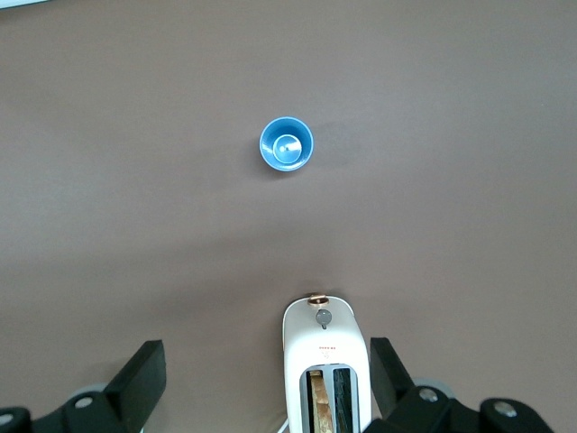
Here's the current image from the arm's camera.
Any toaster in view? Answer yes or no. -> Yes.
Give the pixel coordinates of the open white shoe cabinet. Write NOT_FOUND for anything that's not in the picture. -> NOT_FOUND
